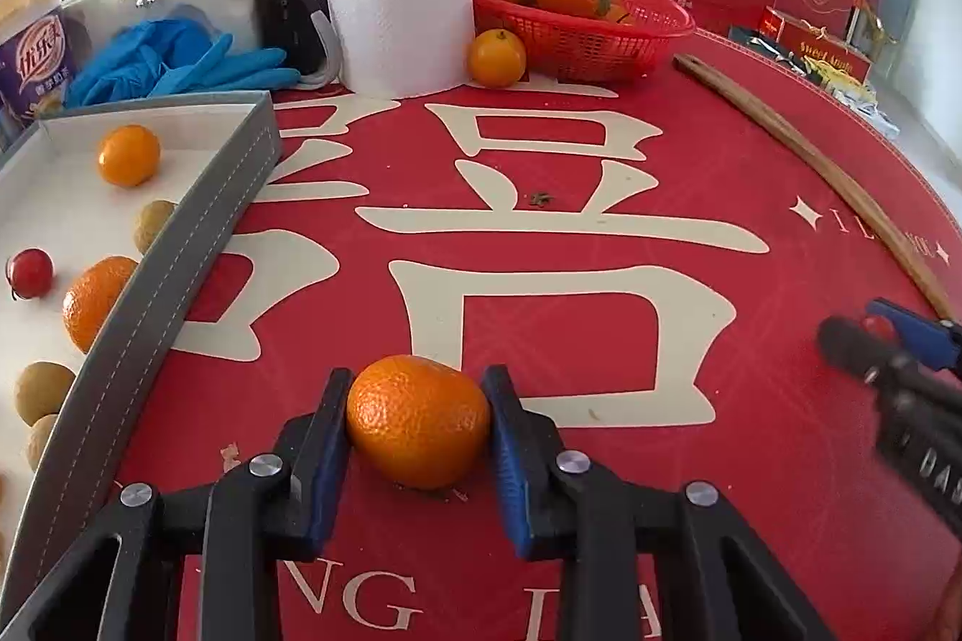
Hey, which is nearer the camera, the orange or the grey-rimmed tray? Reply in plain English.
The closer one is the orange.
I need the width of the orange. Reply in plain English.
Looks like 3.4 cm.
